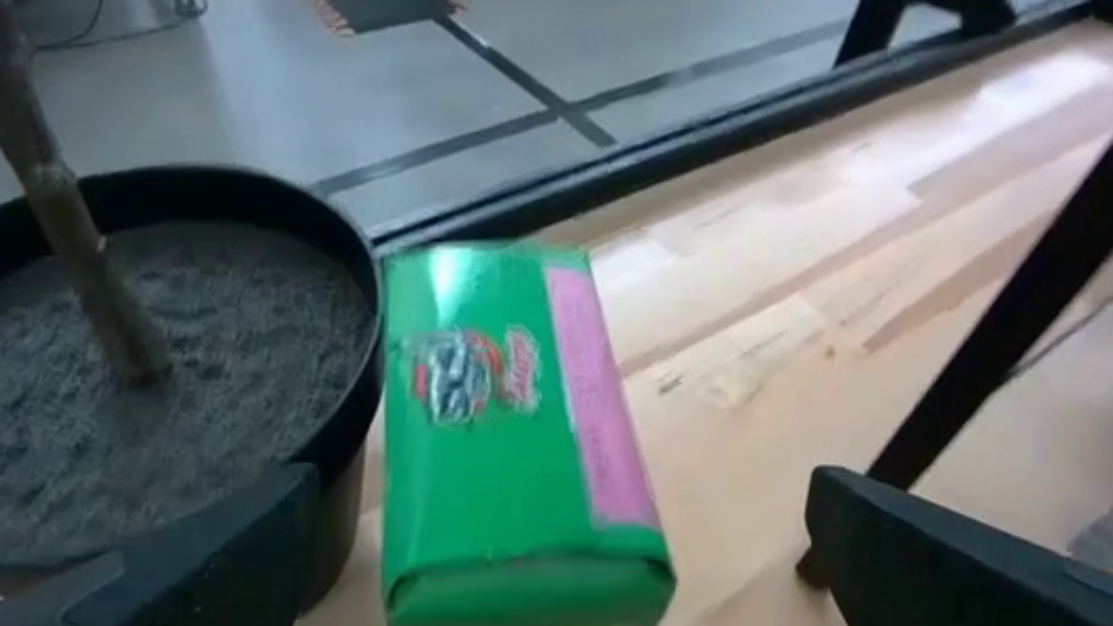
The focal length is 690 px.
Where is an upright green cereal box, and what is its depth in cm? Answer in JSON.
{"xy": [510, 448], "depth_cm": 9.9}
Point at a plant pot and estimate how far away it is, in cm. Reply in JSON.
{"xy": [81, 353], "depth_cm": 16.8}
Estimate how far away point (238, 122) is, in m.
2.084
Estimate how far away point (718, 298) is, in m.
0.310
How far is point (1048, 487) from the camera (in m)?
0.192
